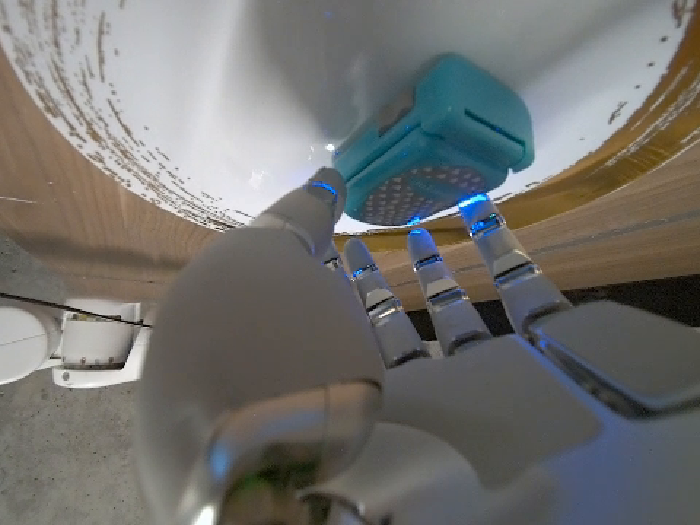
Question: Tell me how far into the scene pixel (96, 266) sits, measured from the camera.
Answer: Approximately 40.8 cm

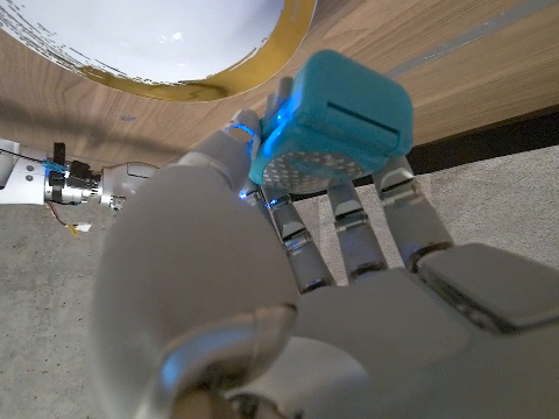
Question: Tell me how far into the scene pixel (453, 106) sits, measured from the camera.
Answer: Approximately 38.8 cm

